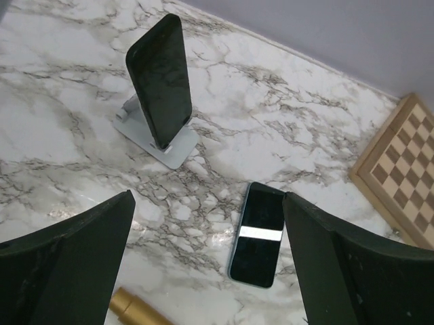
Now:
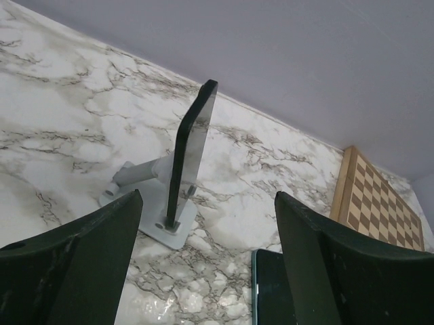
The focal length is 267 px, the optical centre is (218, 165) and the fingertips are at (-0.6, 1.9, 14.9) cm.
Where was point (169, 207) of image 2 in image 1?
[151, 130]
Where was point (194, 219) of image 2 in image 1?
[194, 147]
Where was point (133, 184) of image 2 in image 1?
[137, 111]
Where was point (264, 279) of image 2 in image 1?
[252, 209]
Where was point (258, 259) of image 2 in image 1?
[251, 190]
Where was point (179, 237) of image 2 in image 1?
[175, 159]
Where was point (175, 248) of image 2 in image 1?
[172, 168]
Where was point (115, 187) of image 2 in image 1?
[124, 112]
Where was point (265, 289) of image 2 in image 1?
[252, 217]
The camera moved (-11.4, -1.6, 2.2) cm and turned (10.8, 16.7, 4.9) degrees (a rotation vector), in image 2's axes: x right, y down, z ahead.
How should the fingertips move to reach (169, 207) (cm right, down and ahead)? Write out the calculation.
Match in image 1: (151, 130)
Lens distortion: small
Without the rotation = (151, 130) rotated by (-10.8, -16.7, -4.9) degrees = (58, 190)
Parallax in x = 58 - 169 = -111 px
Pixels from centre = 58 - 218 = -160 px
Depth = (focal length * move right - pixels from centre * move ahead) / parallax = (267 * (-11.4) - (-160) * 2.2) / (-111) = (-3043.8 - (-352)) / (-111) = -2691.8 / (-111) = 24.3 cm
Right of the camera = (x - centre x) * depth / focal length = (169 - 218) * 24.3 / 267 = -4.5 cm
Down from the camera = (y - centre y) * depth / focal length = (207 - 165) * 24.3 / 267 = 3.8 cm
Offset = (right, down, depth) - fingertips = (-4.5, 3.8, 24.3) - (-0.6, 1.9, 14.9) = (-3.9, 1.9, 9.4) cm
If I closed now, would that point be between the fingertips? no
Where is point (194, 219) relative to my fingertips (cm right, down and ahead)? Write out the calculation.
Match in image 1: (194, 147)
Lens distortion: small
Without the rotation = (194, 147) rotated by (-10.8, -16.7, -4.9) degrees = (111, 204)
Parallax in x = 111 - 194 = -83 px
Pixels from centre = 111 - 218 = -107 px
Depth = (focal length * move right - pixels from centre * move ahead) / parallax = (267 * (-11.4) - (-107) * 2.2) / (-83) = (-3043.8 - (-235.4)) / (-83) = -2808.4 / (-83) = 33.8 cm
Right of the camera = (x - centre x) * depth / focal length = (194 - 218) * 33.8 / 267 = -3.0 cm
Down from the camera = (y - centre y) * depth / focal length = (219 - 165) * 33.8 / 267 = 6.8 cm
Offset = (right, down, depth) - fingertips = (-3.0, 6.8, 33.8) - (-0.6, 1.9, 14.9) = (-2.4, 4.9, 18.9) cm
If I closed now, would that point be between the fingertips? no
